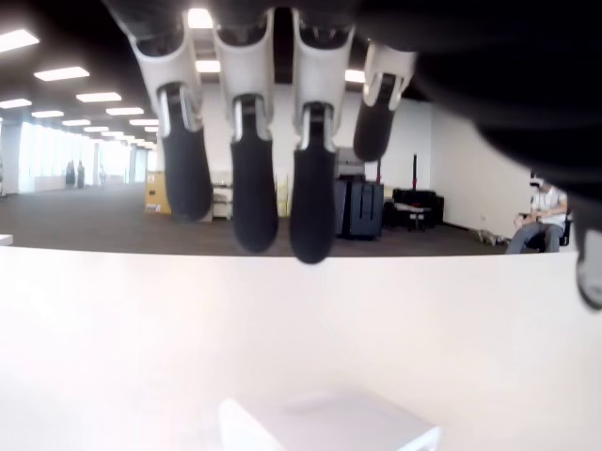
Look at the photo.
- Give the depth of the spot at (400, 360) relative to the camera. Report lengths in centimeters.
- 23.6 centimeters
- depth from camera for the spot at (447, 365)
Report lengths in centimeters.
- 22.5 centimeters
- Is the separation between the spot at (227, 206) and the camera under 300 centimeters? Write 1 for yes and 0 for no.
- 0
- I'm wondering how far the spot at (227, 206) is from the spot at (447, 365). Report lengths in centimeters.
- 524.8 centimeters
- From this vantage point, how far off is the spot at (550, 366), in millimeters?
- 207 millimeters
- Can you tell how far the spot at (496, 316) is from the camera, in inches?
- 12.5 inches
